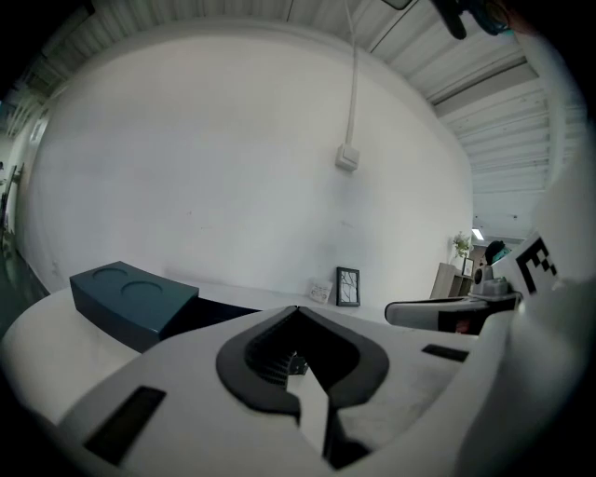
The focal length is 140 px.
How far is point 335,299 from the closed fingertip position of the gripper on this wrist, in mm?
492

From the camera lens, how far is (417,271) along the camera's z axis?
72.7 cm

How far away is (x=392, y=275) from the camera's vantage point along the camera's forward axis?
2.157ft

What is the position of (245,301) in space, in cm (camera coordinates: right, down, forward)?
(-15.7, 18.8, 38.6)

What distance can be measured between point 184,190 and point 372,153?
0.807 meters

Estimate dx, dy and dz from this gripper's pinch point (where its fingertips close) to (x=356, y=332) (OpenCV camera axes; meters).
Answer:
(0.021, -0.007, -0.051)

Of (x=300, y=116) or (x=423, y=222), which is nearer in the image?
(x=300, y=116)

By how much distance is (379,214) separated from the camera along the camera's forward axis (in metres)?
0.605

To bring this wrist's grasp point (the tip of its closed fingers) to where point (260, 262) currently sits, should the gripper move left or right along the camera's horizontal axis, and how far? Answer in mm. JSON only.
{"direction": "left", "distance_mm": 140}

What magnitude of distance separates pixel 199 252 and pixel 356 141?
0.795 meters

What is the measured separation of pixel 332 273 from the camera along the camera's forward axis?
0.559 m

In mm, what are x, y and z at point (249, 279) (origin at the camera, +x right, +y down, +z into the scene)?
(-174, 145, 477)

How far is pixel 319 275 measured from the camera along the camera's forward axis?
21.45 inches

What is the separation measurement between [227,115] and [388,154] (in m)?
0.776

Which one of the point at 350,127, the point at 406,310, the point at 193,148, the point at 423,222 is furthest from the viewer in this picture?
the point at 423,222

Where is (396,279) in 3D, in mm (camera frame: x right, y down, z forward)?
(542, 224, 669)

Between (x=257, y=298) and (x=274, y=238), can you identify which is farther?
(x=274, y=238)

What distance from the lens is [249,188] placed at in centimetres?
45.4

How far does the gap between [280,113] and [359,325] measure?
0.682 metres

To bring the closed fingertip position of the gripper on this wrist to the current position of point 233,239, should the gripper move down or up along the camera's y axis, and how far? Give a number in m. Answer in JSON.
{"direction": "up", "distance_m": 0.049}

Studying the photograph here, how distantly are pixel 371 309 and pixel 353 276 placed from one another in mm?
164

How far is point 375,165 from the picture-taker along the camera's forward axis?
0.582 m

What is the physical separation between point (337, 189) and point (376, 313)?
1.741ft

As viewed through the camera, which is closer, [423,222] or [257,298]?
[257,298]

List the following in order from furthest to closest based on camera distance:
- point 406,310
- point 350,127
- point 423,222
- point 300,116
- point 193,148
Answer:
point 423,222 → point 350,127 → point 300,116 → point 193,148 → point 406,310

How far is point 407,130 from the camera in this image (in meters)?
0.644

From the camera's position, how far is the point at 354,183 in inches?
21.93
